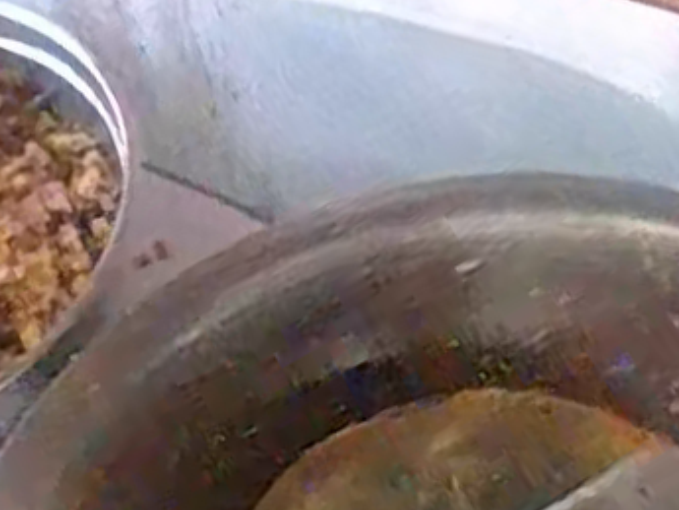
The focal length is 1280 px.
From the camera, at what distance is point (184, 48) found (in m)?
1.065

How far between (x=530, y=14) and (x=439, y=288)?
21.5 centimetres

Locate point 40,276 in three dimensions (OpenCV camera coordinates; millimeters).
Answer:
(-181, 13, 764)

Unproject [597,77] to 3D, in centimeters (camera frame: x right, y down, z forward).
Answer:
(16.8, -11.7, 84.6)

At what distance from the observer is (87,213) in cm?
79.1

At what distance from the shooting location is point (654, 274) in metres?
0.720

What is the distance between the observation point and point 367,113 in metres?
0.994

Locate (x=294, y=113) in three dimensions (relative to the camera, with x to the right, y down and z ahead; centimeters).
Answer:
(-3.7, -11.6, 103.7)

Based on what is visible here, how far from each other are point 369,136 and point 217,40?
0.147 metres

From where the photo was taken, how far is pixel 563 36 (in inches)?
33.05

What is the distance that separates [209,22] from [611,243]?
43.2cm

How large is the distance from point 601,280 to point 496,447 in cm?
10.9

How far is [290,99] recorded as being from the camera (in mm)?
1026

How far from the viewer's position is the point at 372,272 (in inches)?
28.49

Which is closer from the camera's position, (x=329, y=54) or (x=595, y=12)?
(x=595, y=12)

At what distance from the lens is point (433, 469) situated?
707mm

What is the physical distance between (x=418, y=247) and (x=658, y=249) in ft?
0.423

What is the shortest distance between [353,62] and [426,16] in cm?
9.1

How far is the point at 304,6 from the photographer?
3.064 feet
